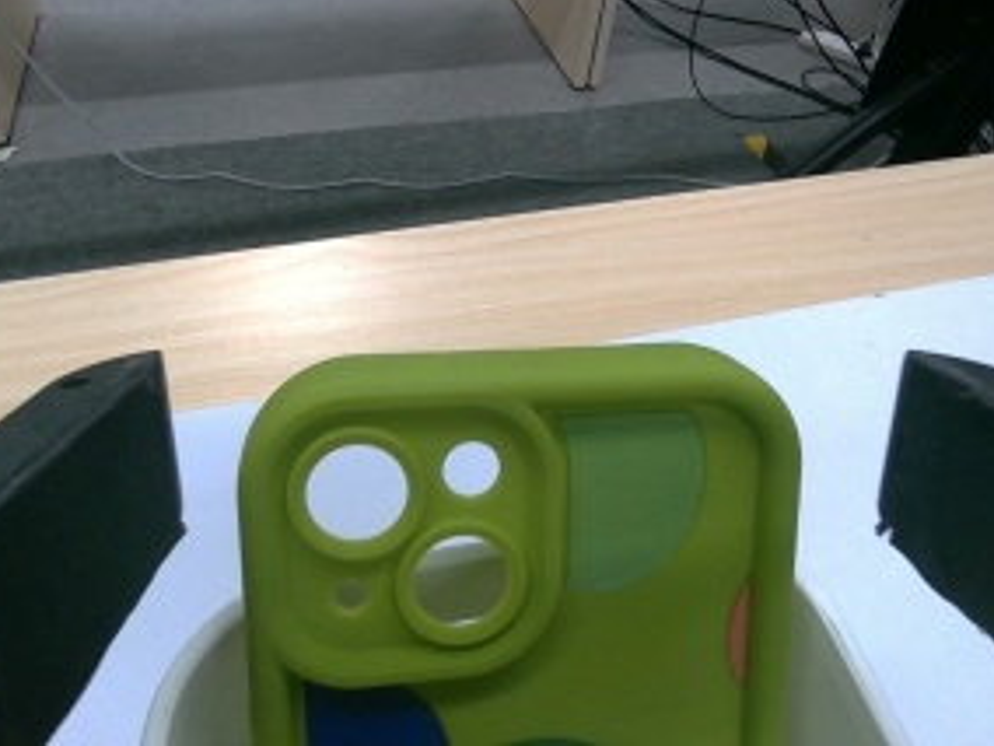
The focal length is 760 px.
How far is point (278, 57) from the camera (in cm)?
167.6
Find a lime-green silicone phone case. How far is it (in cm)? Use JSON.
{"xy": [547, 604], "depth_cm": 10.1}
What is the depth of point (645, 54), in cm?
174.4
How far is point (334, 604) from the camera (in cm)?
9.9
